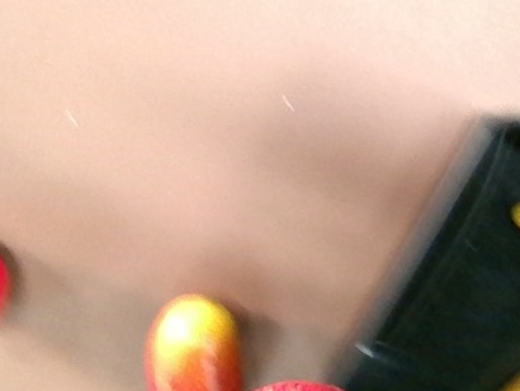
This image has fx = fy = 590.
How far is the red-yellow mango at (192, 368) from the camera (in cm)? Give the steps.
Physical size ≈ 6.3 cm
Opposite edges: (145, 372), (241, 364)
Apparent size = √((241 - 145)² + (372 - 364)²) = 96 px
Depth = focal length · physical size / apparent size = 590 · 6.3 / 96 = 38.7 cm
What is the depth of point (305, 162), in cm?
37.1
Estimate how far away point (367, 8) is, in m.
0.337
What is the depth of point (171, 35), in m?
0.355
